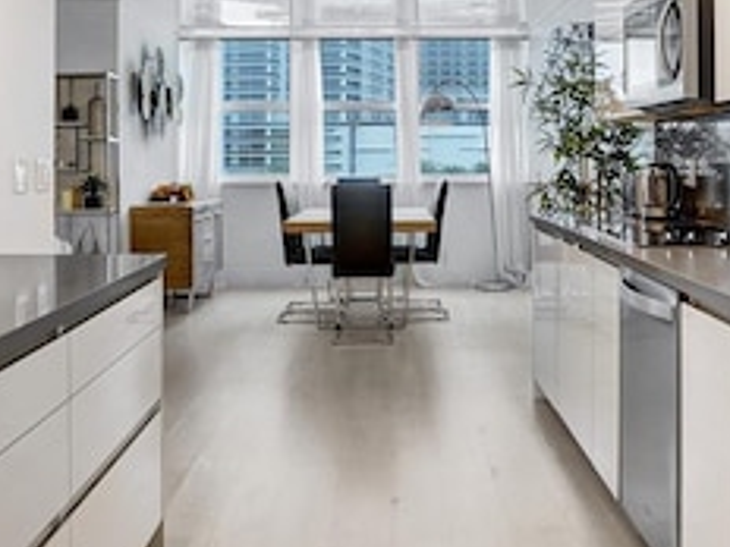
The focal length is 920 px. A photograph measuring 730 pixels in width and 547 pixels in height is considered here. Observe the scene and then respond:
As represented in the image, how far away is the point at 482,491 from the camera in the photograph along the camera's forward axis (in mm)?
3478

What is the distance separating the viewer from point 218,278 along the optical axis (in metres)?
8.75

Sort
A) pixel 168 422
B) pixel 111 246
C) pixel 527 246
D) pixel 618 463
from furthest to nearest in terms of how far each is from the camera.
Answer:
pixel 527 246 → pixel 111 246 → pixel 168 422 → pixel 618 463

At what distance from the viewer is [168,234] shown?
7.11m

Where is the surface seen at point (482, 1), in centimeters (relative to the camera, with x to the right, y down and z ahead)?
(113, -262, 844)

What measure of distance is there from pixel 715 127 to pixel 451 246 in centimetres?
519

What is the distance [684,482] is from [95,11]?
579 centimetres

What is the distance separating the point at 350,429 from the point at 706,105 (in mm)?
2070

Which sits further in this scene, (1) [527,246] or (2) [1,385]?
(1) [527,246]

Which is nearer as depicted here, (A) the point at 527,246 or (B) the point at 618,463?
(B) the point at 618,463

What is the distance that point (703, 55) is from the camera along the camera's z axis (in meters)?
3.17

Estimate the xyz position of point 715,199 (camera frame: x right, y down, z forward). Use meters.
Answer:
(1.42, -0.31, 3.65)

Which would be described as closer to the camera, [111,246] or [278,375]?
[278,375]

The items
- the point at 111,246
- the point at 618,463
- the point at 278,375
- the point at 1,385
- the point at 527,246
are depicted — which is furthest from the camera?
the point at 527,246

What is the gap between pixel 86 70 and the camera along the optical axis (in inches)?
269

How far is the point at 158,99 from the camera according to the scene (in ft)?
25.5

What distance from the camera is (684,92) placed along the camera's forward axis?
323 centimetres

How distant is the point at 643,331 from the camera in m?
2.70

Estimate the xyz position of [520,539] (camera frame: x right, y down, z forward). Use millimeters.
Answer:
(503, 824, 3077)

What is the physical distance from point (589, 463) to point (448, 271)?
5167 millimetres

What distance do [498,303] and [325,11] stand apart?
3.22 metres

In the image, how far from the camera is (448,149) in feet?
29.2

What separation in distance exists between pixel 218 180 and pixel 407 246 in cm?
227
